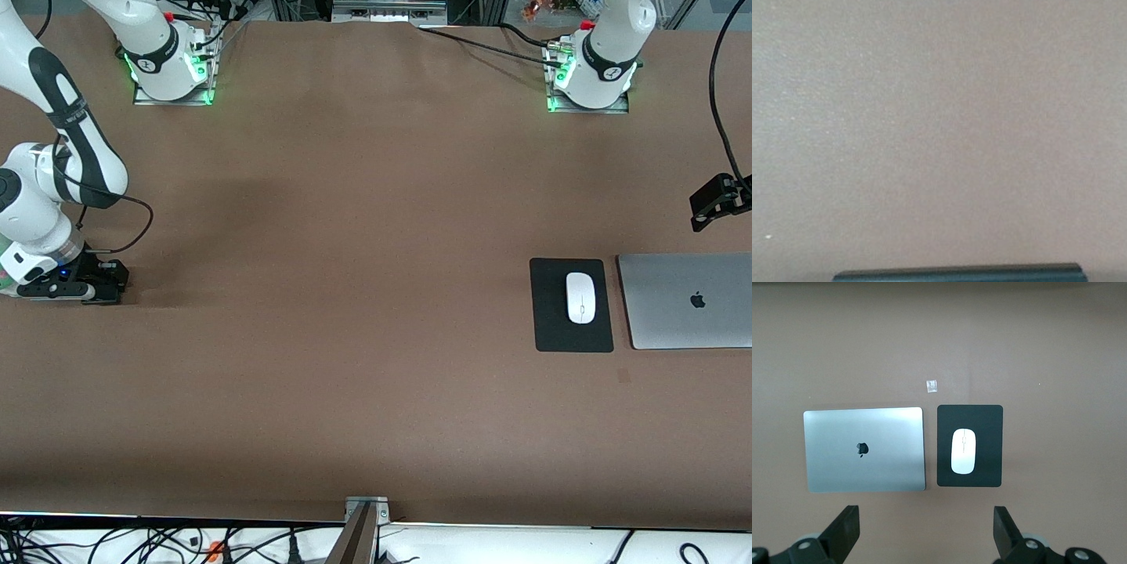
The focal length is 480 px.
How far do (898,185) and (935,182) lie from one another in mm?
13

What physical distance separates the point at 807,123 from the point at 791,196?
1.02 inches

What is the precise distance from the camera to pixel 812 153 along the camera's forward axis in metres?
0.174

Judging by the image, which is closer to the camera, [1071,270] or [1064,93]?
[1071,270]

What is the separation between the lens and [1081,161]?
0.166 m

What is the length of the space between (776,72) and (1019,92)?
0.279 ft

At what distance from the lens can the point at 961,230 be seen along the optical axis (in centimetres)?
16.6

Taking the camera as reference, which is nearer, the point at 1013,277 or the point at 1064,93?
the point at 1013,277

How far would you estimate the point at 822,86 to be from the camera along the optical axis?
17.7 cm

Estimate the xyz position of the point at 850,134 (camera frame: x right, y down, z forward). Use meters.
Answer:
(-0.030, -0.002, 0.174)

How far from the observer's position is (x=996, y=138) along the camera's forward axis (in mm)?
170

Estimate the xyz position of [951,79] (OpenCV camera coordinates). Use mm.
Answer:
(5, -21, 174)

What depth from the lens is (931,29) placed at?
177mm

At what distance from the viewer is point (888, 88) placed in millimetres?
175

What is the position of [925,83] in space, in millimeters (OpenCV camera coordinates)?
(-5, -20, 174)

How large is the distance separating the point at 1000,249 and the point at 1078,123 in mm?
52

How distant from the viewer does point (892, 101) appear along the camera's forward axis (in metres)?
0.174

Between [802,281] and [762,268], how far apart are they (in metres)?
0.014

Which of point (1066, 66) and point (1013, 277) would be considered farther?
point (1066, 66)

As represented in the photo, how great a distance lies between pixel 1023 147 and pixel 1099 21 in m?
0.053

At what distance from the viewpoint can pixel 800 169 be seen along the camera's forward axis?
17.4cm
